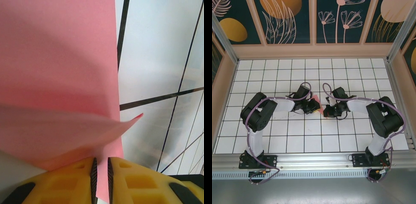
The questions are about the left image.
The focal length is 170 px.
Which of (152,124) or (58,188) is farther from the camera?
(152,124)

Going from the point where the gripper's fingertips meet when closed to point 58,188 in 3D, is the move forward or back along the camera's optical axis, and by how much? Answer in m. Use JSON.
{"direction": "back", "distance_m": 0.031}

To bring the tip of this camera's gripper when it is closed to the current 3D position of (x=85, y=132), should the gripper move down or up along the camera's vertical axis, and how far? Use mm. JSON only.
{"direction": "up", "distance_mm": 20}

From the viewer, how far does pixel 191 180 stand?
12.8cm

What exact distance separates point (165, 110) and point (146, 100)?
42mm

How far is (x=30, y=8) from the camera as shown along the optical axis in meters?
0.05

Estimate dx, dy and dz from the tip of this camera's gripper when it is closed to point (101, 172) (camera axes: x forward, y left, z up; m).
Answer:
(0.008, 0.000, -0.008)

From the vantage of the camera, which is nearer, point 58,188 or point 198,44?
point 58,188

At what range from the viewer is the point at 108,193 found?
4.40 inches

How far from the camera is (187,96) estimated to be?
19.0 cm

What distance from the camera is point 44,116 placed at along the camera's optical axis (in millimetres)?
63

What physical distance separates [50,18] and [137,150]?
114mm

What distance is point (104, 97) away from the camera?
85mm

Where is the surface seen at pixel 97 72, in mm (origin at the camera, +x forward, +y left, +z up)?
(76, 2, 13)

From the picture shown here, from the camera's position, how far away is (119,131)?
0.10 m

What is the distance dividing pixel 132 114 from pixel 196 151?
1.026 feet

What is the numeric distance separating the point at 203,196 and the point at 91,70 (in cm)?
11.5

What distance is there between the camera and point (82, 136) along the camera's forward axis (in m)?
0.08

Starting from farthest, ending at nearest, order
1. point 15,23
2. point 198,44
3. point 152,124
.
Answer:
point 198,44, point 152,124, point 15,23

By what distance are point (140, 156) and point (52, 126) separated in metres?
0.10

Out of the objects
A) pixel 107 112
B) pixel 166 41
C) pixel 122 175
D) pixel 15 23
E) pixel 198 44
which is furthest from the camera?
pixel 198 44

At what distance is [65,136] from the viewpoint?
0.07 m

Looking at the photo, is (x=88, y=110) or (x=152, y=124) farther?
(x=152, y=124)

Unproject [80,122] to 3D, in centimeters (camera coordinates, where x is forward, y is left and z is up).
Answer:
(7.8, 1.0, -1.0)

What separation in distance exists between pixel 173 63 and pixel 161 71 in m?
0.02

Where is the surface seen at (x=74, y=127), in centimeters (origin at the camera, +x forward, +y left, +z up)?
(7.6, 1.3, -1.2)

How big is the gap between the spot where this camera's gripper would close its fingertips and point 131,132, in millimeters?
36
